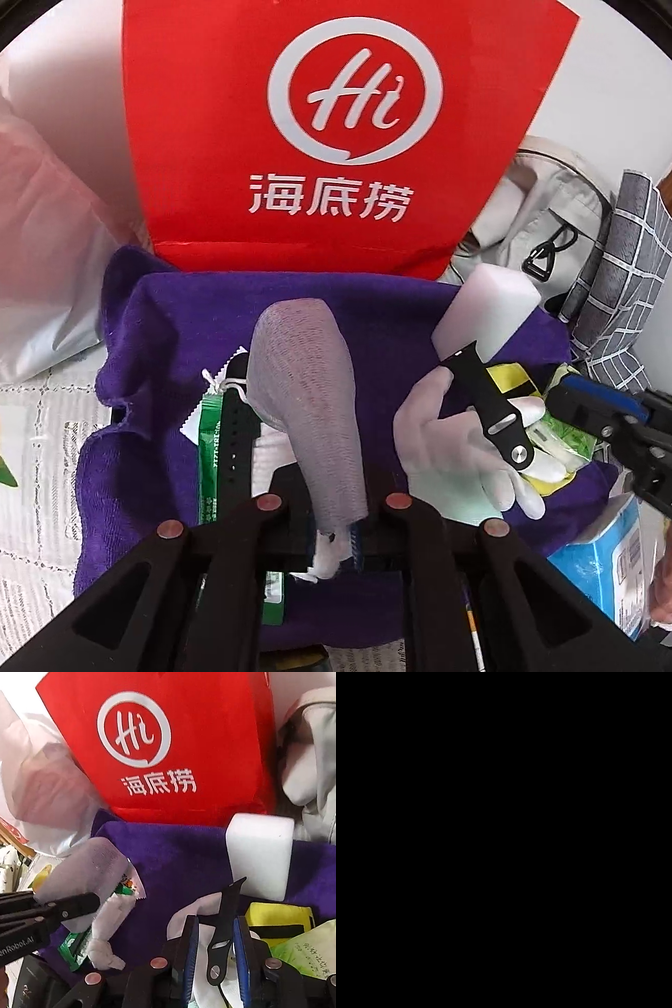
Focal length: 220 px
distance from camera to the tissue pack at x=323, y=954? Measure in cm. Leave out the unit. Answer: 9.2
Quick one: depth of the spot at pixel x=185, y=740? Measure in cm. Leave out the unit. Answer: 17.6
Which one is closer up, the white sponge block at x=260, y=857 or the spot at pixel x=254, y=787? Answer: white sponge block at x=260, y=857
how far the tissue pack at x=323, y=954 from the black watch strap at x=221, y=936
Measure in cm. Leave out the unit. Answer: 7.8
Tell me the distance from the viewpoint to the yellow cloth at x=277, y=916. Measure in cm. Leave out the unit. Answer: 14.9
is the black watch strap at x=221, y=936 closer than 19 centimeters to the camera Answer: yes
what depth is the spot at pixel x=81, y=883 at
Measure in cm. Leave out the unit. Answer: 18.3
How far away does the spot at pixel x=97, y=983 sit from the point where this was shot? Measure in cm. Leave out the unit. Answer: 6.4
